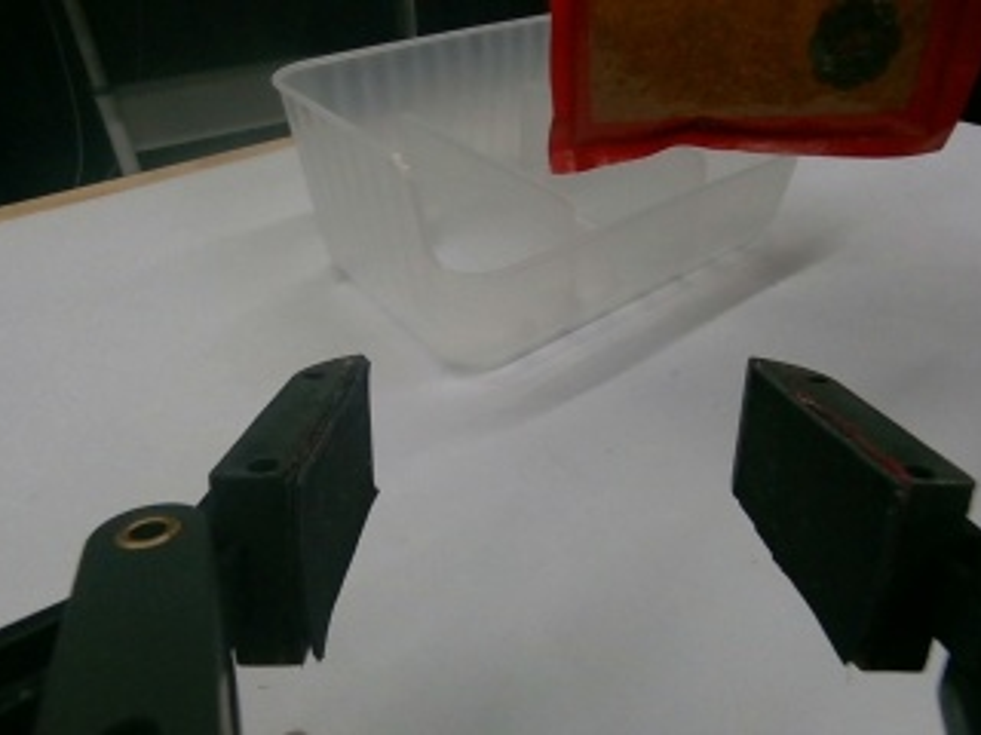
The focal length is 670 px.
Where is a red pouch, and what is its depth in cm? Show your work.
Position in the image: (826, 78)
Edge pixels: (553, 85), (970, 85)
Size in pixels = 970 - 553 = 417 px
True size ≈ 14.8 cm
Distance from the camera = focal length × true size / size in pixels = 670 × 14.8 / 417 = 23.8 cm
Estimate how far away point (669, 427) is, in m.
0.248
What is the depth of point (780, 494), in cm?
9.0
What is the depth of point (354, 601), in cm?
19.3
